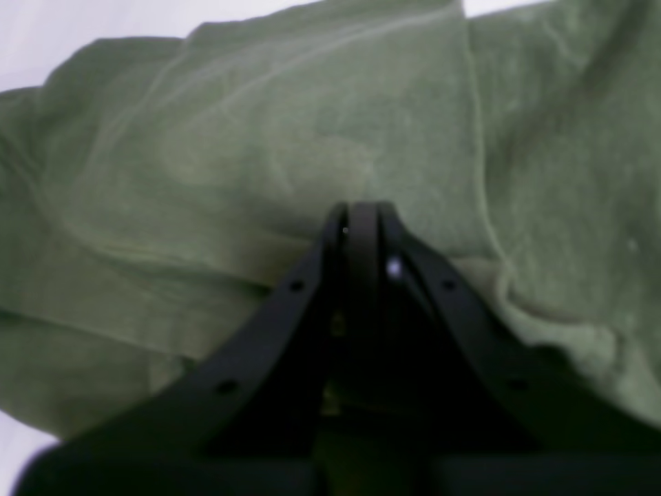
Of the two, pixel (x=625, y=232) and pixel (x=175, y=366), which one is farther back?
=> pixel (x=175, y=366)
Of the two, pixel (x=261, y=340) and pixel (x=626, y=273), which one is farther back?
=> pixel (x=626, y=273)
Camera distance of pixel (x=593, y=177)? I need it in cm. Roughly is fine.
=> 11 cm
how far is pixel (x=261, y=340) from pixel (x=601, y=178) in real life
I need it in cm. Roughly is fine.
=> 11 cm
